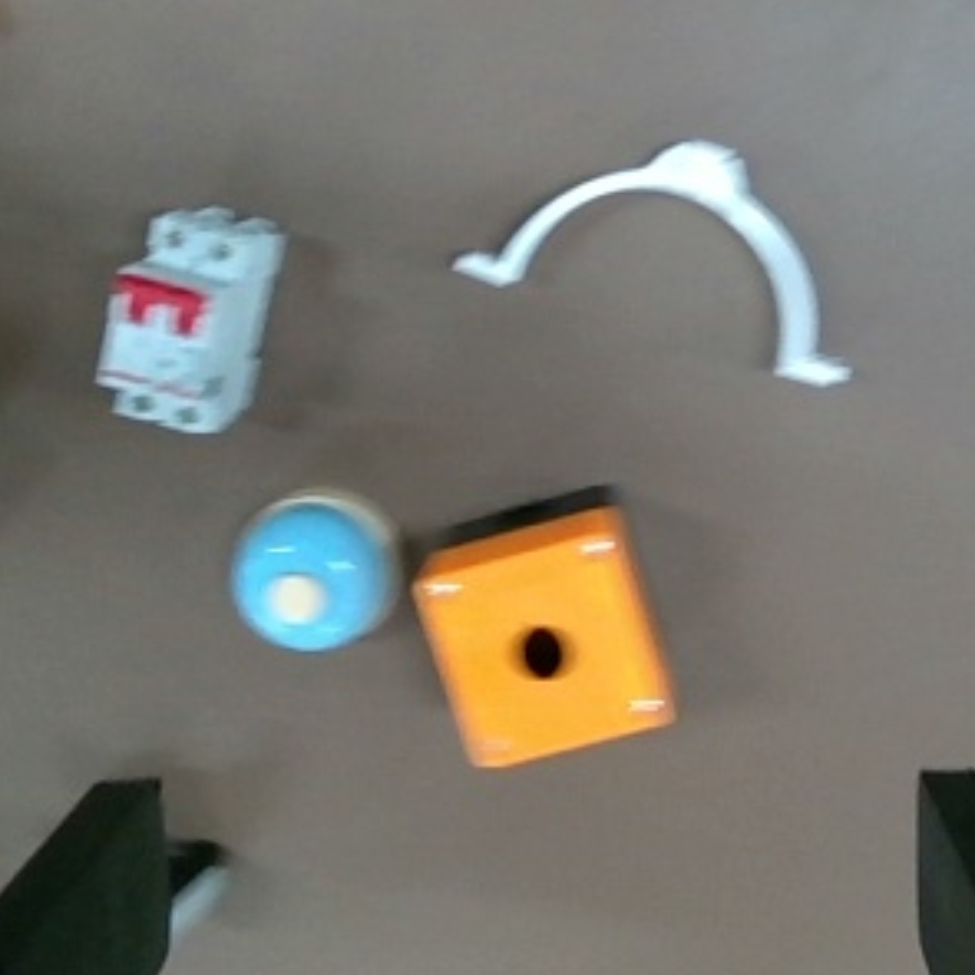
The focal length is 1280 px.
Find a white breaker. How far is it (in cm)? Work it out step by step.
Location: (190, 302)
Edges: (165, 428), (209, 211)
Apparent span = √((209 - 165)² + (428 - 211)²) = 221 px
True span ≈ 8.3 cm
Depth = focal length × true span / apparent span = 1280 × 8.3 / 221 = 48.1 cm
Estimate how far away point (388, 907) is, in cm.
55.8
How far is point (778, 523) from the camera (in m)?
0.523
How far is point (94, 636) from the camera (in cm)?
54.2
